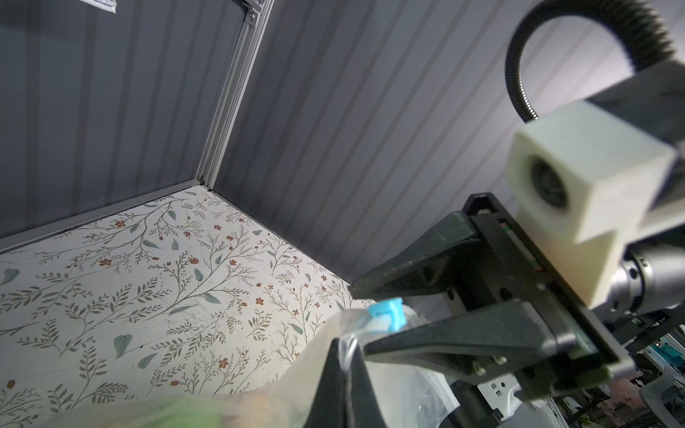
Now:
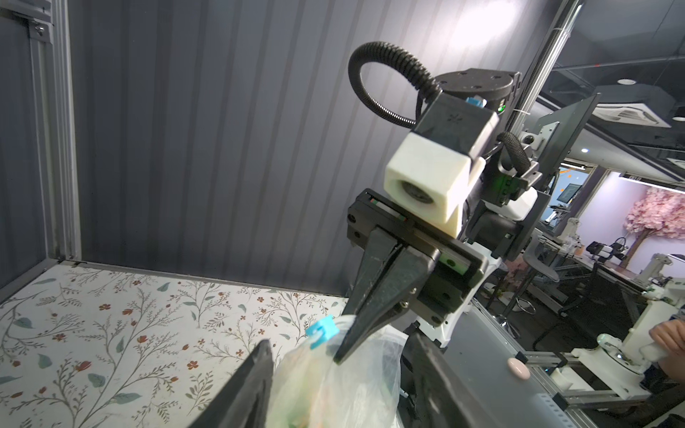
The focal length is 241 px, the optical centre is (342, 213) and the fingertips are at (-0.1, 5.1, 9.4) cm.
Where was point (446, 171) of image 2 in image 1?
[617, 156]
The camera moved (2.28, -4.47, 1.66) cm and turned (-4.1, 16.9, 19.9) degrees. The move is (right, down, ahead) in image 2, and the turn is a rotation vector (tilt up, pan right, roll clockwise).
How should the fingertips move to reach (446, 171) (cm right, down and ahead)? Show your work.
In image 1: (617, 156)
Lens distortion: small
With the camera's turn undone = (617, 156) rotated by (4.1, -16.9, -19.9) degrees = (469, 89)
Disparity in y = 89 - 171 = -82 px
Pixels from centre = 89 - 213 = -124 px
Depth = (focal length * move down - pixels from centre * move ahead) / disparity = (241 * (-4.47) - (-124) * 1.66) / (-82) = (-1077.27 - (-205.84)) / (-82) = -871.43 / (-82) = 10.6 cm
Right of the camera = (x - centre x) * depth / focal length = (446 - 342) * 10.6 / 241 = 4.6 cm
Down from the camera = (y - centre y) * depth / focal length = (171 - 213) * 10.6 / 241 = -1.8 cm
From the fingertips = (right, down, depth) - fingertips = (4.6, -1.8, 10.6) - (-0.1, 5.1, 9.4) = (4.7, -6.9, 1.2) cm
Is that point where the fingertips would close? no
